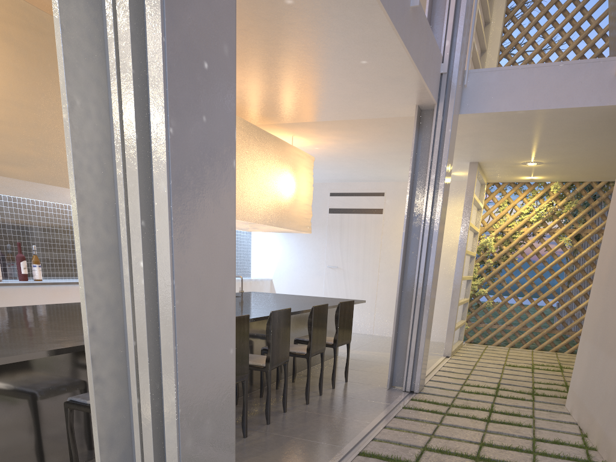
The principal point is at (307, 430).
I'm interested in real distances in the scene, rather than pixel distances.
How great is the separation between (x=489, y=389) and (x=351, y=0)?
1.78m

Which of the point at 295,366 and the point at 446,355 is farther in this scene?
the point at 446,355

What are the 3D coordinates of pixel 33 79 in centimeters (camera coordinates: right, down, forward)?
(-72, -92, 129)

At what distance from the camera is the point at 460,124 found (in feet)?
7.62

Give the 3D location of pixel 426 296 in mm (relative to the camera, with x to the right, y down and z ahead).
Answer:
(542, -614, 2271)

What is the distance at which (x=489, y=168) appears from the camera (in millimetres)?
3257

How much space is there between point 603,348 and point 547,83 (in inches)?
44.2

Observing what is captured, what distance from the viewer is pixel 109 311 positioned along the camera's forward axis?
0.72 metres

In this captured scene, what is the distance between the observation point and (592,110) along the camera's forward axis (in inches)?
79.8

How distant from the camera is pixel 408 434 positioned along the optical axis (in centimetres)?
182

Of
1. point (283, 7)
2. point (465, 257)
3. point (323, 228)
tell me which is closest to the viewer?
point (283, 7)

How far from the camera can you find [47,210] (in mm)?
2643

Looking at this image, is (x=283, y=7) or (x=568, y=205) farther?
(x=568, y=205)

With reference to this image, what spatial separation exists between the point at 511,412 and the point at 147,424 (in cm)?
185

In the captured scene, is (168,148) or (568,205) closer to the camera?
(168,148)

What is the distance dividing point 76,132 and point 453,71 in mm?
1946

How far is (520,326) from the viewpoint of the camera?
4.03 m

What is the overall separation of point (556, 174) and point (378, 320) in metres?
1.64

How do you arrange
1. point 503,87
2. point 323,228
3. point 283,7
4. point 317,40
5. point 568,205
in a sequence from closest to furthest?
point 283,7, point 317,40, point 503,87, point 568,205, point 323,228

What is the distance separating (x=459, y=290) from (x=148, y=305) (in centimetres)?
307

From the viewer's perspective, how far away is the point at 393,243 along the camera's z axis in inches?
161

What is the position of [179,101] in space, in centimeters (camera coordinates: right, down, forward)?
(-15, -38, 57)

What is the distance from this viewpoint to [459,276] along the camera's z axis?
332 cm
